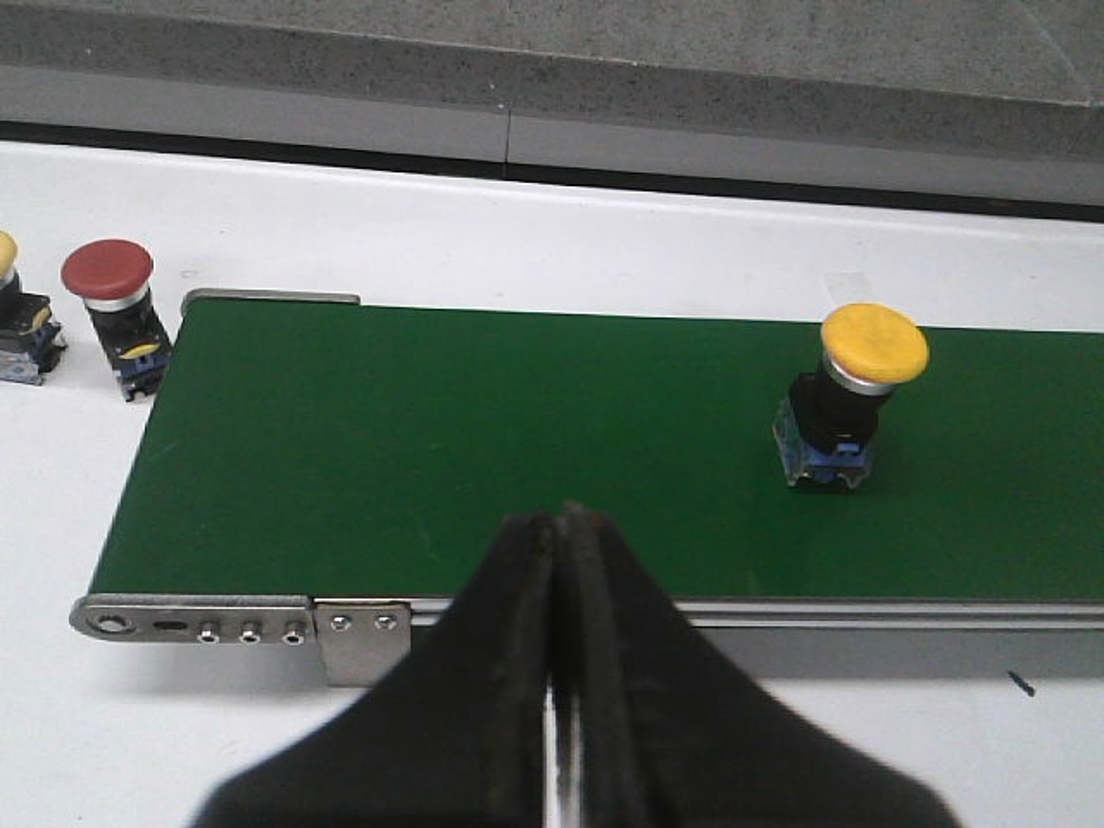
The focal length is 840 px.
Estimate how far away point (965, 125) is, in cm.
55.1
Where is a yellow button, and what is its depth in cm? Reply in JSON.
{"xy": [871, 340], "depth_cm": 31.1}
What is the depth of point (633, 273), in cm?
53.6
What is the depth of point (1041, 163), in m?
0.59
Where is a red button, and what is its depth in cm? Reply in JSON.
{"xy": [109, 268], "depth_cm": 38.8}
